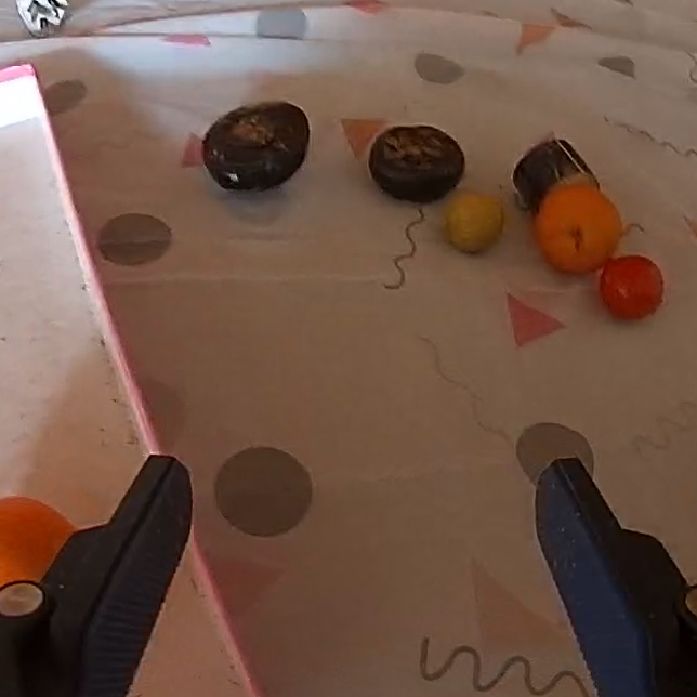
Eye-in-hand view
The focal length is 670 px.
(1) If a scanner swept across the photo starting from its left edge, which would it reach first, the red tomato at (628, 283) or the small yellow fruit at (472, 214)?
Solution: The small yellow fruit
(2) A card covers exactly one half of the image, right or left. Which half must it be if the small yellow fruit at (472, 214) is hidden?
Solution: Right
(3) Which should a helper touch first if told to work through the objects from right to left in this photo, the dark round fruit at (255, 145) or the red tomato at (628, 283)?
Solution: The red tomato
